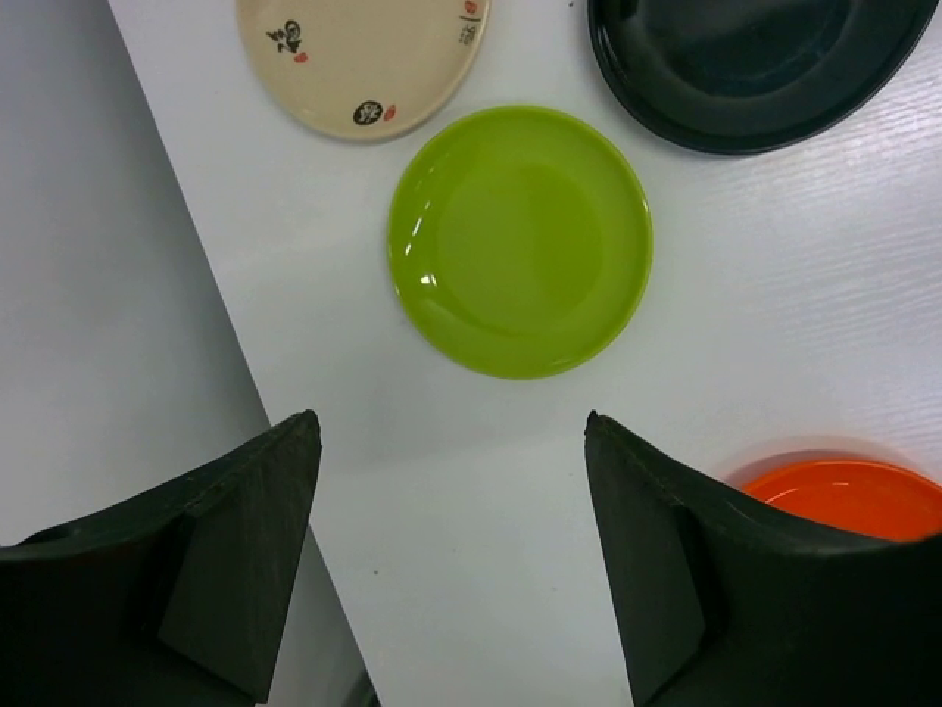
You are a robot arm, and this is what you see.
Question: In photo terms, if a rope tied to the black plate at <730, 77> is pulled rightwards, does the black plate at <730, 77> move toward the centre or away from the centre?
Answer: away from the centre

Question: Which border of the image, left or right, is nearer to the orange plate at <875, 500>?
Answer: right

